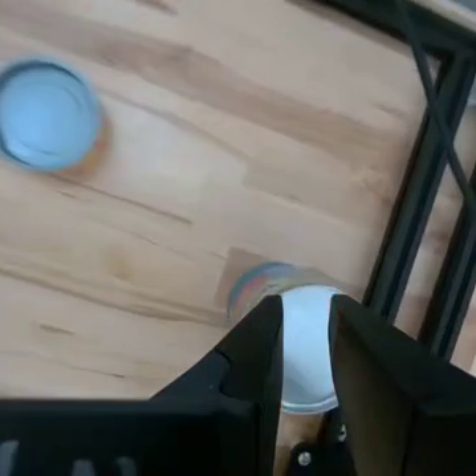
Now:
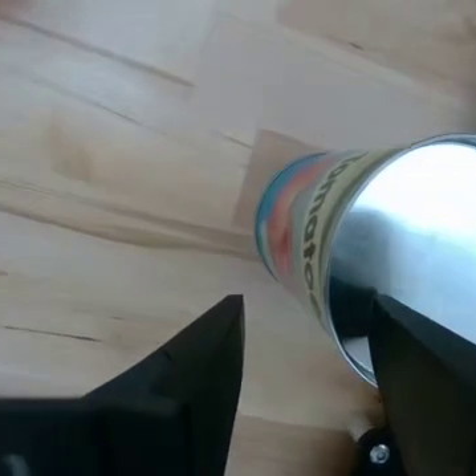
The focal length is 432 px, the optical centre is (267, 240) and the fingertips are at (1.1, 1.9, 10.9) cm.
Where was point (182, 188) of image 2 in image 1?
[183, 284]
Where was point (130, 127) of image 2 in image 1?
[154, 248]
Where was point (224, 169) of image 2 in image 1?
[209, 272]
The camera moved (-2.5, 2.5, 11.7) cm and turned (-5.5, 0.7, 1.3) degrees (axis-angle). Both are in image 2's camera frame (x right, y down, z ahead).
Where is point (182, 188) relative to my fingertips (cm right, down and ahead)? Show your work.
Same point in image 1: (183, 284)
Lens distortion: small
Without the rotation = (183, 284) rotated by (5.5, -0.7, -1.3) degrees = (179, 244)
Disparity in y = 244 - 188 = 56 px
Pixels from centre = 244 - 240 = 4 px
Depth = (focal length × move down - pixels from centre × move ahead) / disparity = (432 × 2.5 - 4 × 11.7) / 56 = (1080 - 46.8) / 56 = 1033.2 / 56 = 18.4 cm
Right of the camera = (x - centre x) × depth / focal length = (182 - 267) × 18.4 / 432 = -3.6 cm
Down from the camera = (y - centre y) × depth / focal length = (188 - 240) × 18.4 / 432 = -2.2 cm
Offset = (right, down, depth) - fingertips = (-3.6, -2.2, 18.4) - (1.1, 1.9, 10.9) = (-4.7, -4.1, 7.5) cm
Would the fingertips close on that exact spot? no
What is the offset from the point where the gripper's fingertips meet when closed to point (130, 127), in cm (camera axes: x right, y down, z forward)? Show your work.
Same point in image 1: (154, 248)
Lens distortion: small
Without the rotation = (154, 248) rotated by (5.5, -0.7, -1.3) degrees = (148, 209)
Disparity in y = 209 - 127 = 82 px
Pixels from centre = 209 - 240 = -31 px
Depth = (focal length × move down - pixels from centre × move ahead) / disparity = (432 × 2.5 - (-31) × 11.7) / 82 = (1080 - (-362.7)) / 82 = 1442.7 / 82 = 17.6 cm
Right of the camera = (x - centre x) × depth / focal length = (130 - 267) × 17.6 / 432 = -5.6 cm
Down from the camera = (y - centre y) × depth / focal length = (127 - 240) × 17.6 / 432 = -4.6 cm
Offset = (right, down, depth) - fingertips = (-5.6, -4.6, 17.6) - (1.1, 1.9, 10.9) = (-6.7, -6.5, 6.7) cm
Would the fingertips close on that exact spot? no
